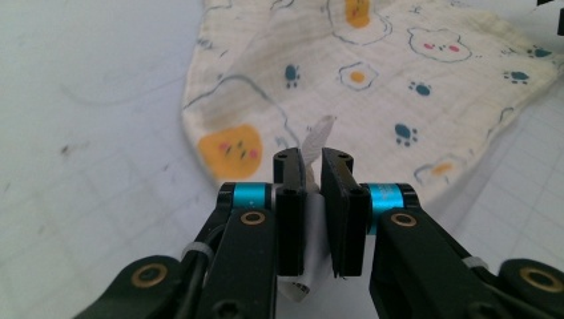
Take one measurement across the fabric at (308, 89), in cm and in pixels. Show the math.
Physical span ≈ 23.1 cm
Opposite edges: (188, 78), (520, 110)
Apparent span = √((520 − 188)² + (110 − 78)²) = 334 px
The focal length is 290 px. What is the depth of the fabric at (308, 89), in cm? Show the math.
Depth = focal length × physical span ÷ apparent span = 290 × 23.1 ÷ 334 = 20.1 cm
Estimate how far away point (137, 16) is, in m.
0.232
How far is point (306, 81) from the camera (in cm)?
19.9
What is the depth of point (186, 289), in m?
0.055
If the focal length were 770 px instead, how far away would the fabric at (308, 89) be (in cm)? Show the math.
Depth = focal length × physical span ÷ apparent span = 770 × 23.1 ÷ 334 = 53.3 cm
